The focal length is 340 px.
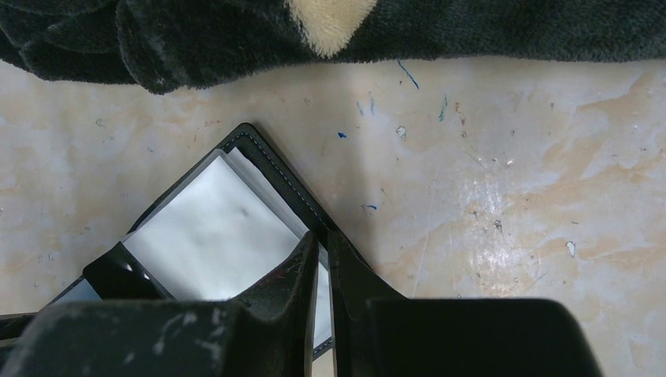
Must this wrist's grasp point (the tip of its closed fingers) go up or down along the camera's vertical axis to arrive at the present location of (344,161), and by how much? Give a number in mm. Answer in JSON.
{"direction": "up", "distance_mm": 33}

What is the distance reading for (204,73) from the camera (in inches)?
4.19

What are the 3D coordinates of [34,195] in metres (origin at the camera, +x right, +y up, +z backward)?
(-0.159, -0.003, -0.179)

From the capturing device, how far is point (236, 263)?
0.491 ft

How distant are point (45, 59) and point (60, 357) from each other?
0.168 metres

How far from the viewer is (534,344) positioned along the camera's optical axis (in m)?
0.031

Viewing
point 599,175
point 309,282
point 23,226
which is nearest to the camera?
point 309,282

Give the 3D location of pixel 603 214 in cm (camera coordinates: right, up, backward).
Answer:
(10.9, -1.0, -13.6)

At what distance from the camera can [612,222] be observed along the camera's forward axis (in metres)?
0.136

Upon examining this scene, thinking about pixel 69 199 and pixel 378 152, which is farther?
pixel 69 199

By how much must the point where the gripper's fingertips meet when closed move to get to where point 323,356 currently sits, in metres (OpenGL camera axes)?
(-0.001, -0.058, -0.010)

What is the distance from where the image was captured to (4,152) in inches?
7.07

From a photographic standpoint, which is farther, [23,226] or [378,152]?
[23,226]

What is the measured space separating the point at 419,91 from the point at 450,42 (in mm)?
41

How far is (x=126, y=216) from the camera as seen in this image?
0.171 meters

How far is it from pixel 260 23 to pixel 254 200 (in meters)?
0.073

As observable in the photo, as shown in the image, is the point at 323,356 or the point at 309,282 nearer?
the point at 309,282

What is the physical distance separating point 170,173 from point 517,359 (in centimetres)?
16.7

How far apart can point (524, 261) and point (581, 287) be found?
0.98 inches

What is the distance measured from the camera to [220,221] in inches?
5.88

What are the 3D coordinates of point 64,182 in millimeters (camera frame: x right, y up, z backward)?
(-140, 4, -175)

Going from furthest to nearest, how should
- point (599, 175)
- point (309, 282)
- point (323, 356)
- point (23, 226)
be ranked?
point (23, 226)
point (323, 356)
point (599, 175)
point (309, 282)

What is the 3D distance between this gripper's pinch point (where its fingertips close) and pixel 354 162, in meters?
0.036

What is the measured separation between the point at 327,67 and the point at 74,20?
0.317 ft

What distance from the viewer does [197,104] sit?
0.526 ft

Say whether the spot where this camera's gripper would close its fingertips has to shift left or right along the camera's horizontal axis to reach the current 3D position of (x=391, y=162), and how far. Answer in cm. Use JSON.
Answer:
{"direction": "right", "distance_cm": 2.9}

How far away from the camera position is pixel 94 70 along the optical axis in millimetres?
147
